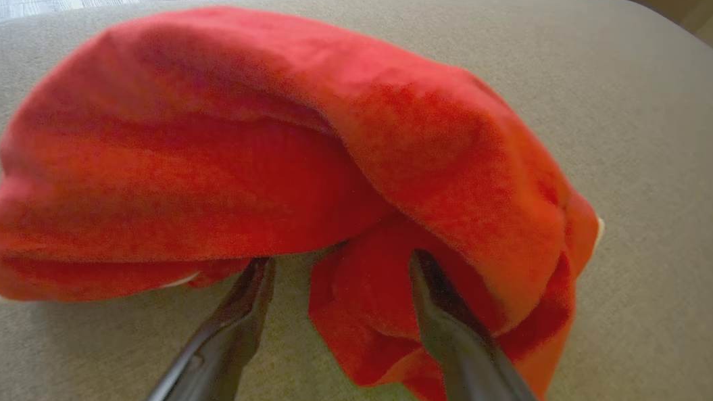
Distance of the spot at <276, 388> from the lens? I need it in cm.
12.7 cm
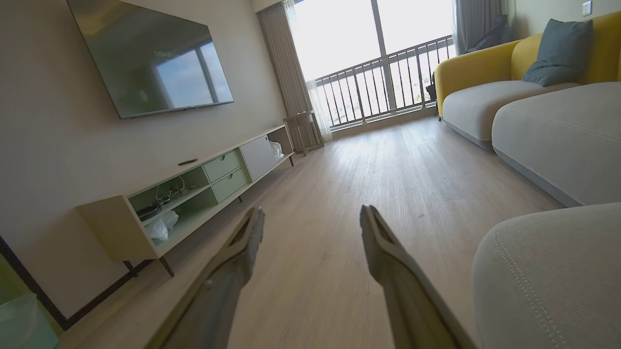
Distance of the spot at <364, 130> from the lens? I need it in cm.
359.3 cm
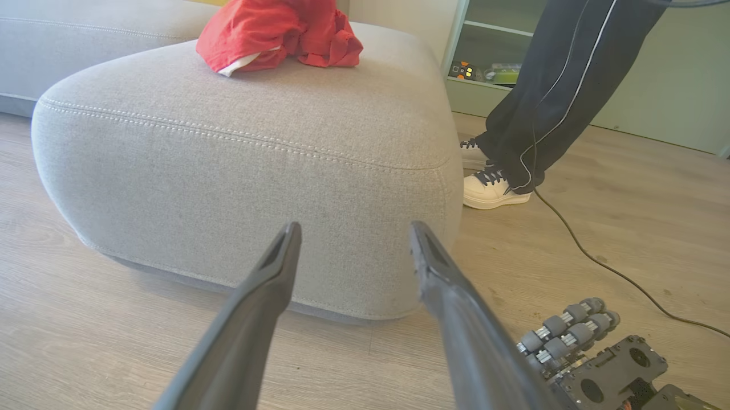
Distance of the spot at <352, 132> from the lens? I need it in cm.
29.5 cm
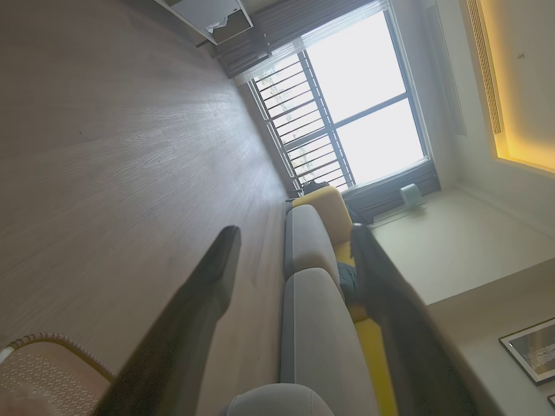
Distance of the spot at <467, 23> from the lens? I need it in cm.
242.7 cm
